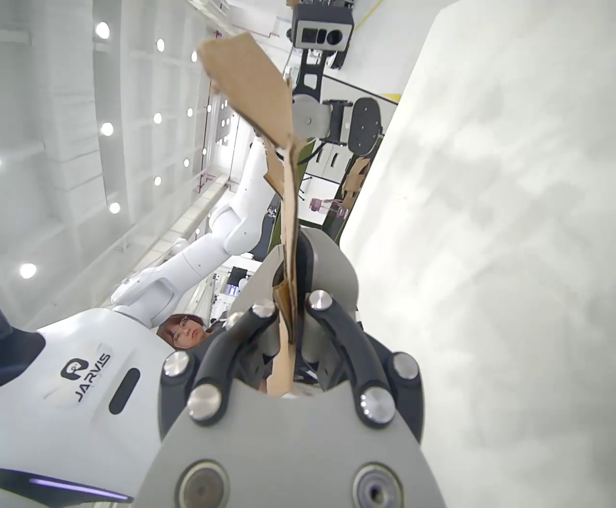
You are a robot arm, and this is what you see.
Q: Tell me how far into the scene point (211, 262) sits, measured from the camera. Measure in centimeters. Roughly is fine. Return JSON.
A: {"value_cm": 59}
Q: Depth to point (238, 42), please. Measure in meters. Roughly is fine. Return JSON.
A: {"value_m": 0.07}
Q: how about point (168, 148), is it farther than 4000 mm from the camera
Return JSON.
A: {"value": true}
